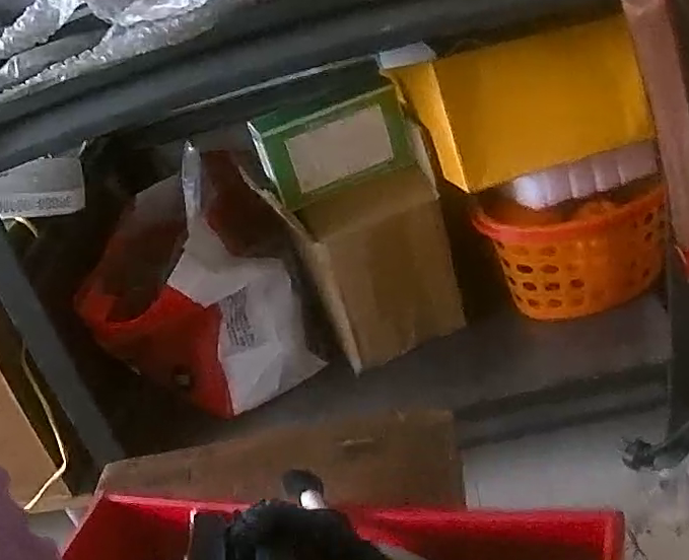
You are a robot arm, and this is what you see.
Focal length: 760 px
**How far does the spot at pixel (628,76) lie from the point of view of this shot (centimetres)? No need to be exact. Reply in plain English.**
The range from the camera to the spot at pixel (628,76) is 59 cm.

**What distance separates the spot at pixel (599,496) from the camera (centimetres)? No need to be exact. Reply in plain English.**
The spot at pixel (599,496) sits 66 cm from the camera.

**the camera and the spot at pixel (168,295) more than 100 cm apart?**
No.

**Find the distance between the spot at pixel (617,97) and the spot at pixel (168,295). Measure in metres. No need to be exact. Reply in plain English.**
The direct distance between the spot at pixel (617,97) and the spot at pixel (168,295) works out to 0.42 m.

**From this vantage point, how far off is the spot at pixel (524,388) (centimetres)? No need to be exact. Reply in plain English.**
The estimated depth of the spot at pixel (524,388) from the camera is 67 cm.

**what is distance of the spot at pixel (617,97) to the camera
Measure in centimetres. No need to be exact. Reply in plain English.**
The camera is separated from the spot at pixel (617,97) by 59 cm.

